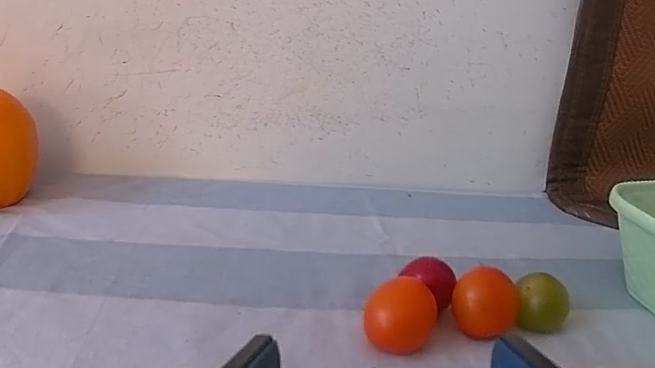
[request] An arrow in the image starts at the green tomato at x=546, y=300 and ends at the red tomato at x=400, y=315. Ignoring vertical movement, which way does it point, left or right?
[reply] left
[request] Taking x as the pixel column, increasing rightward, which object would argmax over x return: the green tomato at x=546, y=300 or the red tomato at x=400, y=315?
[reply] the green tomato
